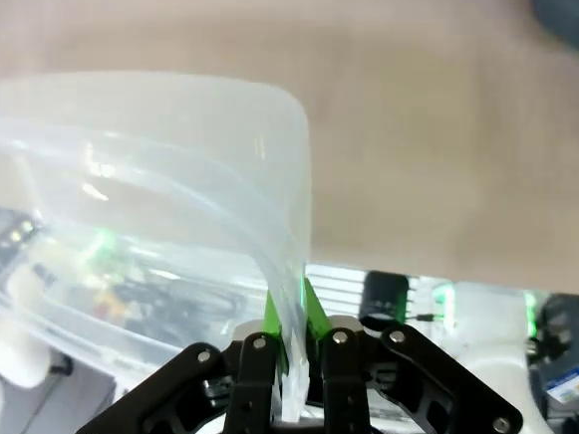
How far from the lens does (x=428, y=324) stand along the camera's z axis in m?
0.546

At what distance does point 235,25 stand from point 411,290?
0.471 metres

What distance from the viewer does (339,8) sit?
0.244 meters

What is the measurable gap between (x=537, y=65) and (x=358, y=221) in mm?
227

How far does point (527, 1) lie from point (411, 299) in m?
0.469

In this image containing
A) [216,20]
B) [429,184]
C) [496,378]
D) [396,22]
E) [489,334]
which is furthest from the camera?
[489,334]

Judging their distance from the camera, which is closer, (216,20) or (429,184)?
(216,20)

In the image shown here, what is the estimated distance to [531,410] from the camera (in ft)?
1.062

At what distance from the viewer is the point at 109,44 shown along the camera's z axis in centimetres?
31.1

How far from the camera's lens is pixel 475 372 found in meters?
0.387

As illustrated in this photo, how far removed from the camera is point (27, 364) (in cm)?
46.6

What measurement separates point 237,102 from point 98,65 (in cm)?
17.7

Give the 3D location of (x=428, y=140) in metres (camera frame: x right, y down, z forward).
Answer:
(0.119, -0.065, 0.289)

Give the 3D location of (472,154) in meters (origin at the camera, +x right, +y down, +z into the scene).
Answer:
(0.159, -0.054, 0.283)

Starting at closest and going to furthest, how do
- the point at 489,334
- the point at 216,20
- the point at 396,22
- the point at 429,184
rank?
the point at 396,22
the point at 216,20
the point at 429,184
the point at 489,334

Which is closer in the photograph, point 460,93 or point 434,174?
point 460,93

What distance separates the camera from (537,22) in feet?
0.654

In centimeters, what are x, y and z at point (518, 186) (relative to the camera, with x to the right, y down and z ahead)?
(21.1, -2.8, 28.5)

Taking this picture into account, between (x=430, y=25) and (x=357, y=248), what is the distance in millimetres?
236

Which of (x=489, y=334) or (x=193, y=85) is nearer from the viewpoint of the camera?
(x=193, y=85)

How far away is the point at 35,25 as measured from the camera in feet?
1.027

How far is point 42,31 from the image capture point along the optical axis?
316 millimetres

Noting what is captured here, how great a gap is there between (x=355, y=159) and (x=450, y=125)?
9.1 cm
